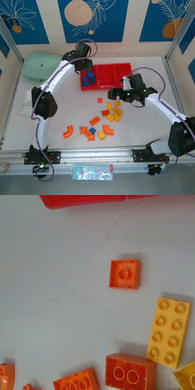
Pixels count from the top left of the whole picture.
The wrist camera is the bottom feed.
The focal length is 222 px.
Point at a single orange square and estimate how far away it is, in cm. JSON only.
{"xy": [124, 273], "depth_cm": 24.2}
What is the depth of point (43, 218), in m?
0.339
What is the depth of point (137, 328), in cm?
23.8
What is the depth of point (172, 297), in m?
0.218
